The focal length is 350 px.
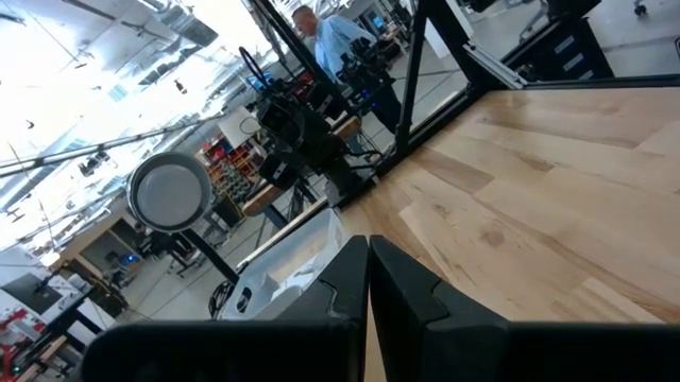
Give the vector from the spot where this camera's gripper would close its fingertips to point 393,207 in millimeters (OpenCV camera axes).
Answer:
(75, 3, 464)

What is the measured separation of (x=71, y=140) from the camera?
3900mm

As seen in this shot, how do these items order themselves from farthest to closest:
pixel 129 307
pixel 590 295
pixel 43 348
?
pixel 129 307
pixel 43 348
pixel 590 295

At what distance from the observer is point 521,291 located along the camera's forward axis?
28.4 cm

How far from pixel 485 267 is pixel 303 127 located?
409 millimetres

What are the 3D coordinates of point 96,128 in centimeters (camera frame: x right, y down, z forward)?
(-288.5, -76.2, 398.4)

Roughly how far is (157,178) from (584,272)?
543mm

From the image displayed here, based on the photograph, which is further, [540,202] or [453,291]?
[540,202]

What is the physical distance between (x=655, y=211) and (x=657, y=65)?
2.145 m

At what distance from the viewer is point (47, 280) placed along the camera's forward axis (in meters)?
3.175

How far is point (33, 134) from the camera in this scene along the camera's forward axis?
377.6 centimetres

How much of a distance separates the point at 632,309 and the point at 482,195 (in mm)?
222

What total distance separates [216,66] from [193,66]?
0.254 meters

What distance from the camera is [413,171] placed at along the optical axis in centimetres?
63.8

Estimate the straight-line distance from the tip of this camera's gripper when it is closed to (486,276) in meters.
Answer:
0.253

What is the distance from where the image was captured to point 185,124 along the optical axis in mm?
4201

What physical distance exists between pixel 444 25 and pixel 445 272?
53.1 centimetres

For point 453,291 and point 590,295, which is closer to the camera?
point 453,291

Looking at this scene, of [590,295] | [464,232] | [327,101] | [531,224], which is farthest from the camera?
[327,101]

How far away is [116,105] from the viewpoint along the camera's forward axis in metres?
3.974

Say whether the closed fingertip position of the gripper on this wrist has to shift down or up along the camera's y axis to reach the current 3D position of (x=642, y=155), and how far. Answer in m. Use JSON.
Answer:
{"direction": "up", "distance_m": 0.054}

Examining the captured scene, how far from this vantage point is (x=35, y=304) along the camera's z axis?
294.7cm

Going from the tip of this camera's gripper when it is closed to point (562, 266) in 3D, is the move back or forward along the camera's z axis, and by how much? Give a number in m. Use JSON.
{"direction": "forward", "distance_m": 0.166}

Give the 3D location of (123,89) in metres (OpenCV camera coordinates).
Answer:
(-2.538, -1.210, 3.950)

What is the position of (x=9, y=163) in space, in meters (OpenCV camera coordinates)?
(-3.533, -0.318, 3.607)

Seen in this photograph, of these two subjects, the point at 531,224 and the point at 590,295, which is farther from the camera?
the point at 531,224

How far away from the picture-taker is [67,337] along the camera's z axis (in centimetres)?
293.6
